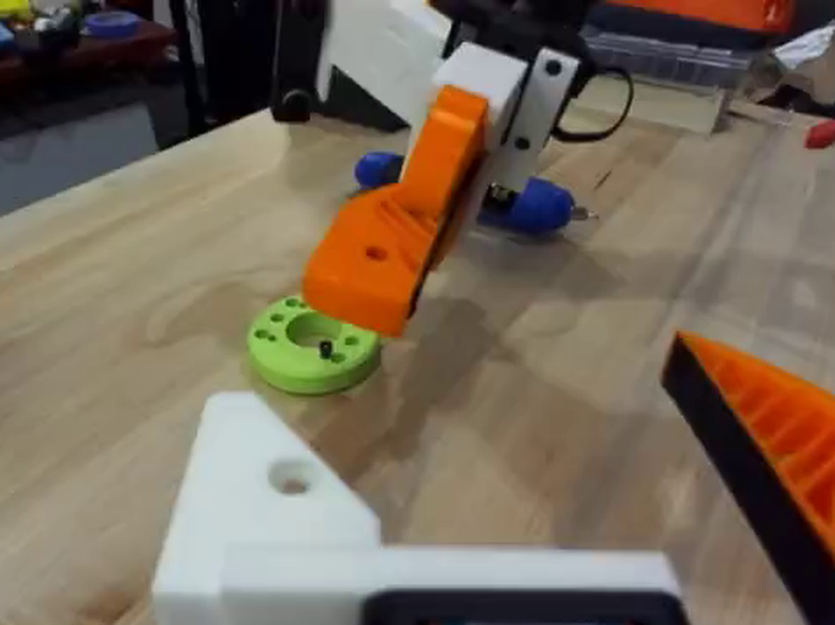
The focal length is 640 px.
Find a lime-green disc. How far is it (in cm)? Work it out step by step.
Position in the image: (316, 354)
Endpoints: (253, 325), (364, 379)
Size in pixels = √((364 − 253)² + (379 − 325)²) = 123 px
Actual size ≈ 8.4 cm
Distance = focal length × actual size / size in pixels = 640 × 8.4 / 123 = 43.7 cm
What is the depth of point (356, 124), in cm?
77.0
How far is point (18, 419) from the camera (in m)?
0.39
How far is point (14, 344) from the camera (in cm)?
44.8
